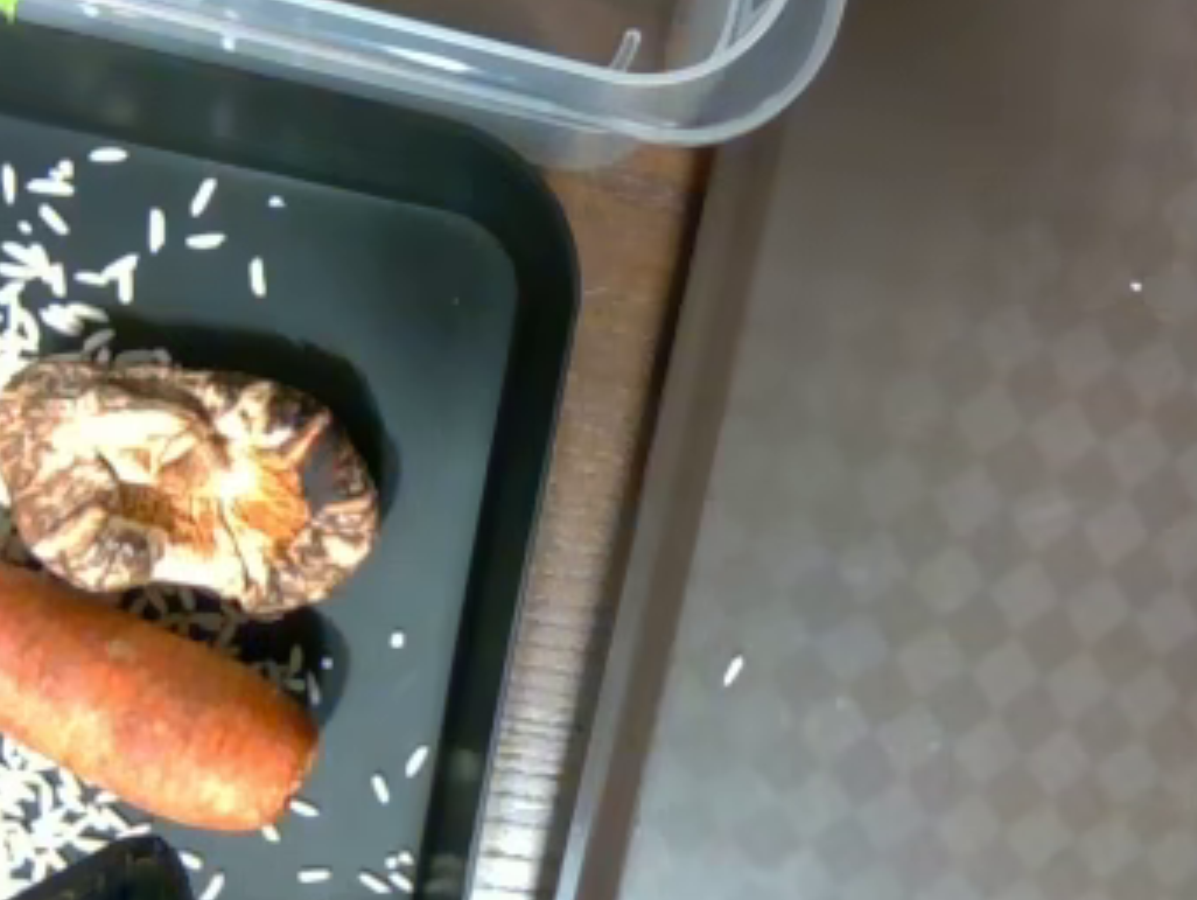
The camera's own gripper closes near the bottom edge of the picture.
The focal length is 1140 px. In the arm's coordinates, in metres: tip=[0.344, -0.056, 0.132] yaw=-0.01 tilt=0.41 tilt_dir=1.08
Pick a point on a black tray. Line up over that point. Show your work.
Black tray: pixel (411, 316)
Going straight down, the gripper lands at: (591, 592)
Offset right in the picture ≈ -0.035 m
Offset up in the picture ≈ 0.055 m
Picture right, in the arm's axes = (cos(yaw), sin(yaw)) = (cos(-0.01), sin(-0.01)) = (1.000, -0.010)
Picture up, in the arm's axes = (-sin(yaw), cos(yaw)) = (0.010, 1.000)
Move = offset right × picture right + offset up × picture up = -0.035 × (1.000, -0.010) + 0.055 × (0.010, 1.000) = (-0.034, 0.055) m
New position = tip + move = (0.344, -0.056) + (-0.034, 0.055) = (0.310, -0.001) m
Distance to move = √((-0.034)² + 0.055²) = 0.065 m
Already lined up (within 0.02 m)? 0.065 ≥ 0.02, so no
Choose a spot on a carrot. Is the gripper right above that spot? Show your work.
Carrot: pixel (113, 695)
Going straight down, the gripper lands at: (591, 592)
Offset right in the picture ≈ -0.082 m
Offset up in the picture ≈ -0.011 m
Picture right, in the arm's axes = (cos(yaw), sin(yaw)) = (cos(-0.01), sin(-0.01)) = (1.000, -0.010)
Picture up, in the arm's axes = (-sin(yaw), cos(yaw)) = (0.010, 1.000)
Move = offset right × picture right + offset up × picture up = -0.082 × (1.000, -0.010) + (-0.011) × (0.010, 1.000) = (-0.082, -0.010) m
New position = tip + move = (0.344, -0.056) + (-0.082, -0.010) = (0.262, -0.066) m
Distance to move = √((-0.082)² + (-0.010)²) = 0.083 m
Lined up (within 0.02 m)? 0.083 ≥ 0.02, so no
